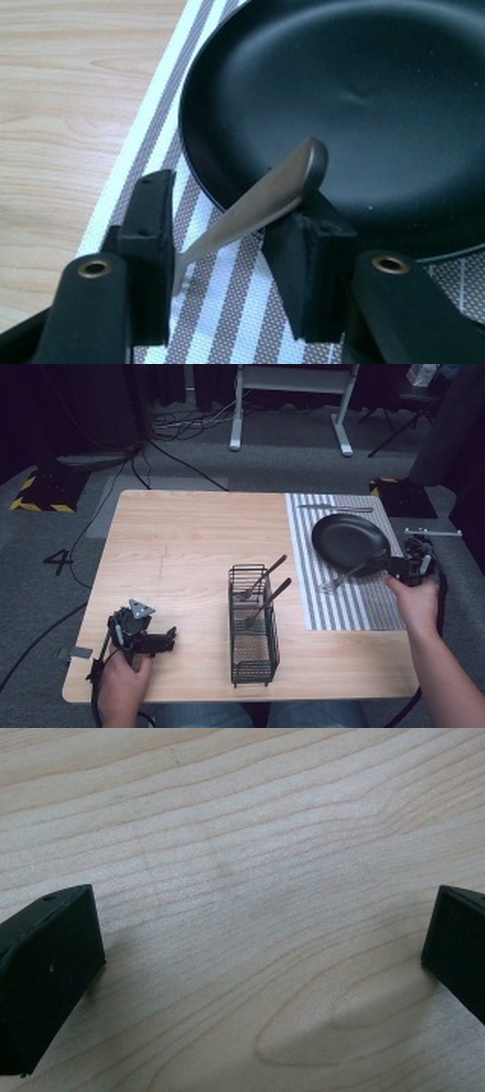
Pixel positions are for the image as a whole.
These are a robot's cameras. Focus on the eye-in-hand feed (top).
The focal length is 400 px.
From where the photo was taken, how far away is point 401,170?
22.2 centimetres

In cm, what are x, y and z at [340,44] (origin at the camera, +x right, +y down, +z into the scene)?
(6.3, -9.0, 26.7)

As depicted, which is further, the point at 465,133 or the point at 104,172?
the point at 104,172

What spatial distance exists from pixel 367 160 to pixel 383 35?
91 mm

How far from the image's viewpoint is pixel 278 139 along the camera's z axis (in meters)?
0.245

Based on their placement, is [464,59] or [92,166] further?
[92,166]

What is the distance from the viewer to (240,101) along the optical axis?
261mm

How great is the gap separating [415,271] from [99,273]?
0.054 m

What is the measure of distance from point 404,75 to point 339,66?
0.125 ft

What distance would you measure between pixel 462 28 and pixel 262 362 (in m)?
0.223

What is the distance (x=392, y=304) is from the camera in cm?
6.4

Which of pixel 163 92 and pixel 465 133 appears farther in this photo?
pixel 163 92

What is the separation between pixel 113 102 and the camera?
0.993ft

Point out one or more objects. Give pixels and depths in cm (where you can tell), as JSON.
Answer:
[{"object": "black plate", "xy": [440, 75], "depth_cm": 24.2}, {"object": "fork", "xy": [258, 206]}]

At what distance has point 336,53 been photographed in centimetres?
26.5

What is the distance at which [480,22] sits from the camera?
0.247 meters

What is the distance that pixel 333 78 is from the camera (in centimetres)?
25.6

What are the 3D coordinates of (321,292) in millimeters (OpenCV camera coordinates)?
(15, 21, 80)
